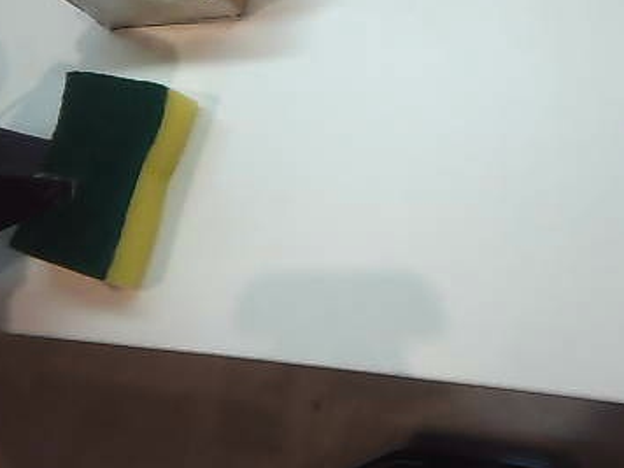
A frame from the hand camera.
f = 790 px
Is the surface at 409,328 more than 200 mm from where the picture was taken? yes
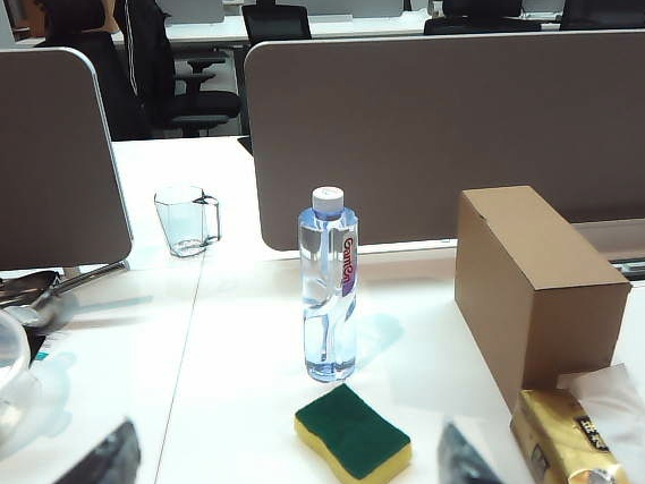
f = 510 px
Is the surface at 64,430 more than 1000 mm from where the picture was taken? no
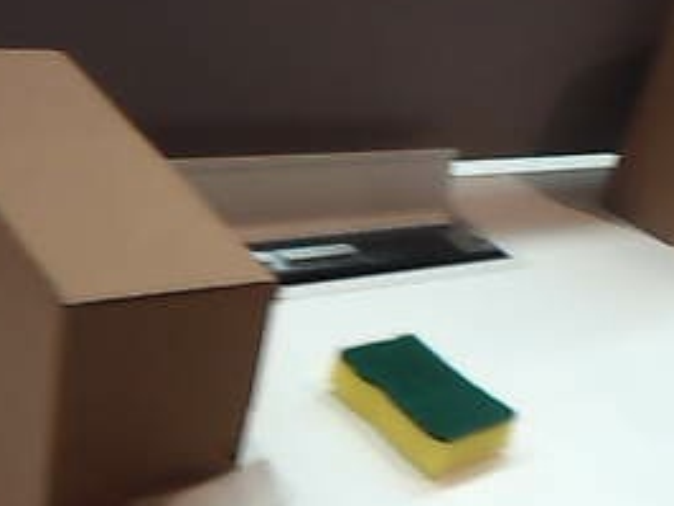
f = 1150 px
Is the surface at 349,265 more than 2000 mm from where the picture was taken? no
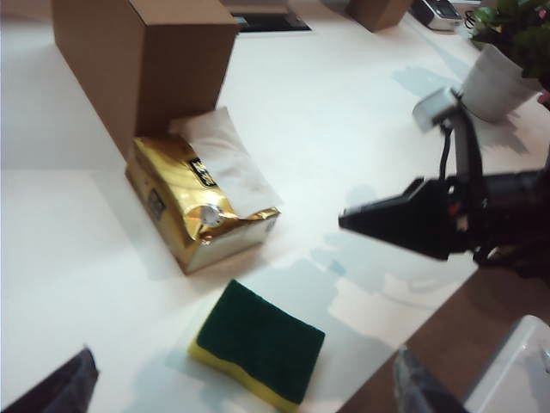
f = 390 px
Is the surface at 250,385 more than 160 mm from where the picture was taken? yes
